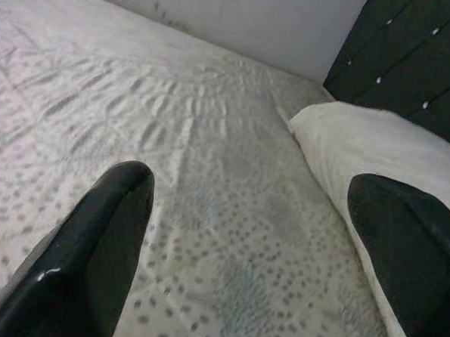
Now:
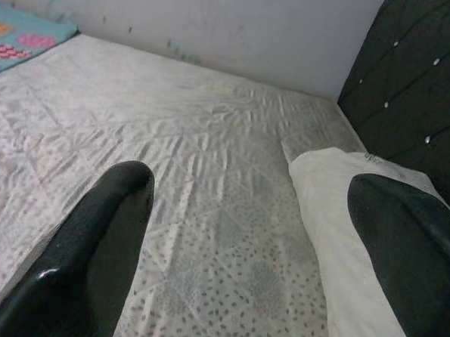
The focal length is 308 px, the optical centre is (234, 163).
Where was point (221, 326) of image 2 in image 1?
[243, 245]
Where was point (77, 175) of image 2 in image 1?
[60, 90]
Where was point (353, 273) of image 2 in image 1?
hidden
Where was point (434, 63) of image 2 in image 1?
[433, 33]
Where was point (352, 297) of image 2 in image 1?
hidden
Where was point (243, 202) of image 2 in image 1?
[248, 144]
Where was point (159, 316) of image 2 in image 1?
[170, 229]
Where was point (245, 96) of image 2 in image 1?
[235, 64]
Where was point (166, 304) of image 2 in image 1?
[177, 218]
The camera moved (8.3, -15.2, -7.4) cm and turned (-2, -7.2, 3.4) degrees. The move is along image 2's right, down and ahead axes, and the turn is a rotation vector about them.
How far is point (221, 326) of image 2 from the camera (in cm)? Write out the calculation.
In image 1: (243, 245)
Lens distortion: small
Without the rotation = (243, 245) rotated by (2, 7.2, -3.4) degrees = (286, 233)
Parallax in y = 233 − 326 = -93 px
Pixels from centre = 233 − 163 = 70 px
Depth = (focal length × move down − pixels from centre × move ahead) ÷ parallax = (308 × (-15.2) − 70 × (-7.4)) ÷ (-93) = (-4681.6 − (-518)) ÷ (-93) = -4163.6 ÷ (-93) = 44.8 cm
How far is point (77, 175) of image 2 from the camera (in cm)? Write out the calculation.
In image 1: (60, 90)
Lens distortion: small
Without the rotation = (60, 90) rotated by (2, 7.2, -3.4) degrees = (103, 92)
Parallax in y = 92 − 175 = -83 px
Pixels from centre = 92 − 163 = -71 px
Depth = (focal length × move down − pixels from centre × move ahead) ÷ parallax = (308 × (-15.2) − (-71) × (-7.4)) ÷ (-83) = (-4681.6 − 525.4) ÷ (-83) = -5207 ÷ (-83) = 62.7 cm
